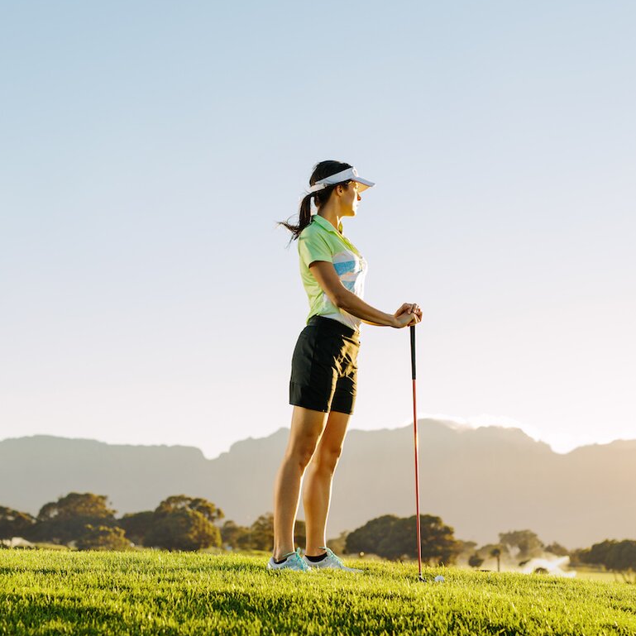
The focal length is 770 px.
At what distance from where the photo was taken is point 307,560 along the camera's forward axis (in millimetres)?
7011

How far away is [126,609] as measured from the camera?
15.5 feet

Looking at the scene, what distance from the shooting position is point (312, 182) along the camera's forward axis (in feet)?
23.3

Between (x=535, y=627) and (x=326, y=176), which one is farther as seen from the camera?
(x=326, y=176)

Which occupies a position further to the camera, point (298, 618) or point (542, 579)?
point (542, 579)

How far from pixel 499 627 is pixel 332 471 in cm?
257

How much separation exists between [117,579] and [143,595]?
0.74 metres

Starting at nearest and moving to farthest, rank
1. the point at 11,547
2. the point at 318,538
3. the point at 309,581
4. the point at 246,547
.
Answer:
the point at 309,581
the point at 318,538
the point at 11,547
the point at 246,547

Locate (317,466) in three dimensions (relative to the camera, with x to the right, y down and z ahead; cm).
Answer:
(-1, 132, 689)

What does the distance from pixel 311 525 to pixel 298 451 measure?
915 mm

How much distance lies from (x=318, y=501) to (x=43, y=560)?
2.92 metres

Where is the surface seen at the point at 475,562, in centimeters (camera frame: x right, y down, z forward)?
(1128, 1759, 5596)

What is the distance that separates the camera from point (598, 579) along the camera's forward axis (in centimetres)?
919

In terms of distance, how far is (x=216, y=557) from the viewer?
7943mm

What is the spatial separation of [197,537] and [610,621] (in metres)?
62.1

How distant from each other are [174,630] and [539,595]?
333 centimetres

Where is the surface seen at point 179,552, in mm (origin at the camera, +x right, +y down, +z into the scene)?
(-1667, 2806, 9272)

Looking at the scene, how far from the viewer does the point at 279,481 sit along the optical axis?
254 inches

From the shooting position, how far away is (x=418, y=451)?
296 inches

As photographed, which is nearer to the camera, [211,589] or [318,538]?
[211,589]

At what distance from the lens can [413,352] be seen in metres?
7.40

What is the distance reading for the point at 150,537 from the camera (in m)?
69.8

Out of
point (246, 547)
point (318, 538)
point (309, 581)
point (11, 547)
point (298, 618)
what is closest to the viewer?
point (298, 618)
